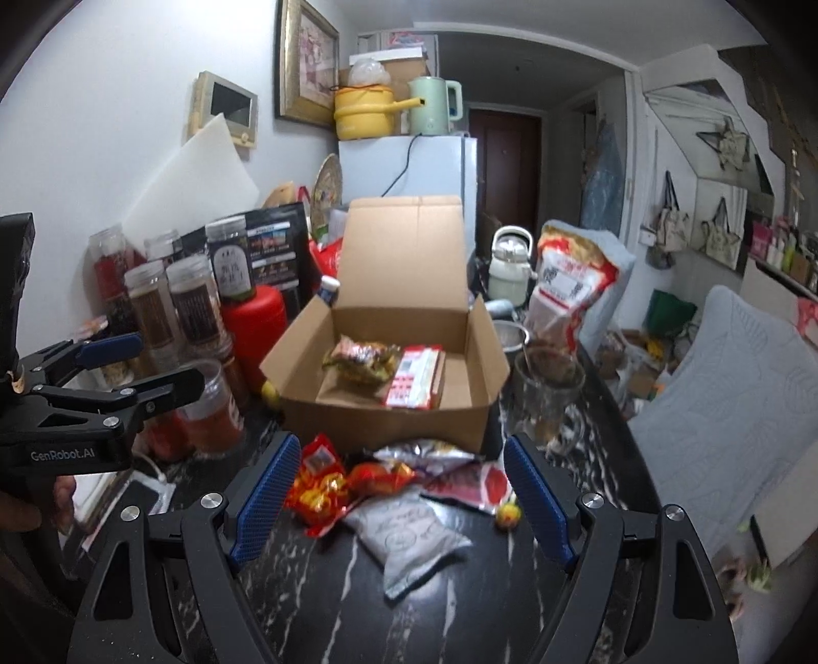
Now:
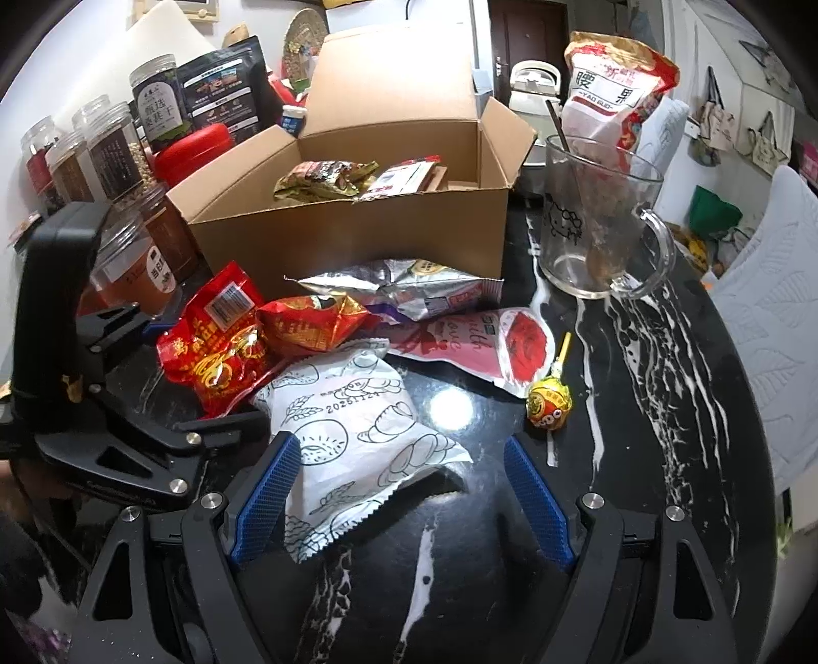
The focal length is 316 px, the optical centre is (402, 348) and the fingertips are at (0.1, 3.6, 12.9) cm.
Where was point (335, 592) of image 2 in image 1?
[405, 615]
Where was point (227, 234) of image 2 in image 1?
[313, 411]
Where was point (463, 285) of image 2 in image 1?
[463, 459]
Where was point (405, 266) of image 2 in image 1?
[429, 444]
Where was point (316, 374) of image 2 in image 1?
[386, 505]
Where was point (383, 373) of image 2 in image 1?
[423, 505]
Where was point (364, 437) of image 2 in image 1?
[423, 536]
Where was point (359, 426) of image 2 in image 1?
[420, 531]
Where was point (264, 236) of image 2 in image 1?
[341, 420]
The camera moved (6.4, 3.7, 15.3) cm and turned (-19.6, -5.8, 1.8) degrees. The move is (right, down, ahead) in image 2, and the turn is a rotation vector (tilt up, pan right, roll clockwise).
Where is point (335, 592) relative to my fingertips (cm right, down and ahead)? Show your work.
In image 1: (405, 615)
Lens distortion: too large to triangulate
Depth: about 11.3 cm
Right of the camera: about -3.2 cm
Down from the camera: about 11.5 cm
From the fingertips = (right, down, depth) - fingertips = (-3.2, 11.5, 11.3) - (0.1, 3.6, 12.9) = (-3.3, 7.9, -1.6) cm
Between the fingers? no
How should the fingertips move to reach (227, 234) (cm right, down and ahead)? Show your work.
In image 1: (313, 411)
Lens distortion: too large to triangulate
Depth: about 19.3 cm
Right of the camera: about -12.8 cm
Down from the camera: about -8.3 cm
From the fingertips = (right, down, depth) - fingertips = (-12.8, -8.3, 19.3) - (0.1, 3.6, 12.9) = (-12.9, -11.9, 6.4) cm
Between the fingers? no
